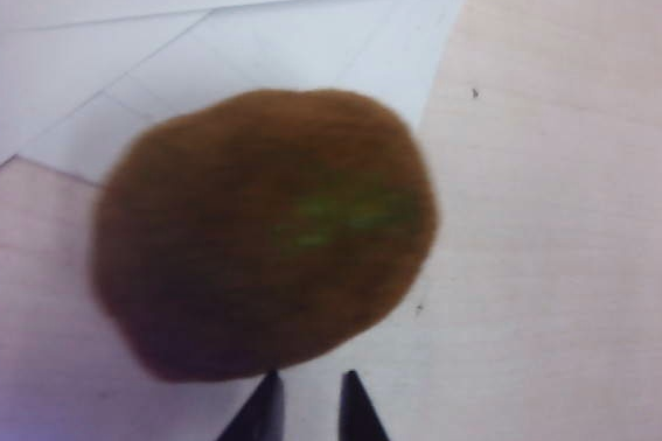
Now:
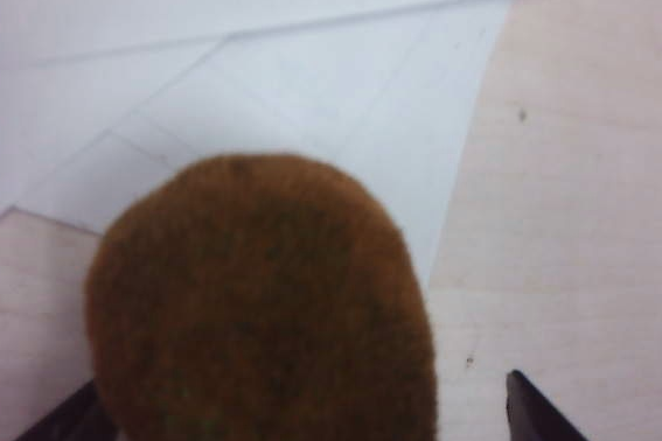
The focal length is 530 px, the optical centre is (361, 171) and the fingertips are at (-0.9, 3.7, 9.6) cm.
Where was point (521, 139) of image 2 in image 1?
[472, 115]
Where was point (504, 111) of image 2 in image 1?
[459, 89]
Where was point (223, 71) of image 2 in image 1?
[205, 42]
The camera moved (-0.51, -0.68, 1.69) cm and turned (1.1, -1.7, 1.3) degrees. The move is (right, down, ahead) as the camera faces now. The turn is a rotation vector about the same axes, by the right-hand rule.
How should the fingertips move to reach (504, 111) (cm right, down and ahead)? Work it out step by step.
Match in image 1: (459, 89)
Lens distortion: small
Without the rotation = (459, 89) rotated by (-1.1, 1.7, -1.3) degrees = (473, 97)
Shift in x = 473 - 504 = -31 px
Pixels from centre = 473 - 361 = 112 px
Depth = (focal length * move right - pixels from centre * move ahead) / shift = (530 * (-0.51) - 112 * 1.69) / (-31) = (-270.3 - 189.28) / (-31) = -459.58 / (-31) = 14.8 cm
Right of the camera = (x - centre x) * depth / focal length = (504 - 361) * 14.8 / 530 = 4.0 cm
Down from the camera = (y - centre y) * depth / focal length = (111 - 171) * 14.8 / 530 = -1.7 cm
From the fingertips = (right, down, depth) - fingertips = (4.0, -1.7, 14.8) - (-0.9, 3.7, 9.6) = (4.9, -5.4, 5.2) cm
Would closing now pinch that exact spot? no
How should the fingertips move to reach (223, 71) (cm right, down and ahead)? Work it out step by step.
Match in image 1: (205, 42)
Lens distortion: small
Without the rotation = (205, 42) rotated by (-1.1, 1.7, -1.3) degrees = (220, 57)
Shift in y = 57 - 71 = -14 px
Pixels from centre = 57 - 171 = -114 px
Depth = (focal length * move down - pixels from centre * move ahead) / shift = (530 * (-0.68) - (-114) * 1.69) / (-14) = (-360.4 - (-192.66)) / (-14) = -167.74 / (-14) = 12.0 cm
Right of the camera = (x - centre x) * depth / focal length = (223 - 361) * 12.0 / 530 = -3.1 cm
Down from the camera = (y - centre y) * depth / focal length = (71 - 171) * 12.0 / 530 = -2.3 cm
From the fingertips = (right, down, depth) - fingertips = (-3.1, -2.3, 12.0) - (-0.9, 3.7, 9.6) = (-2.2, -6.0, 2.4) cm
Would closing now pinch that exact spot? no
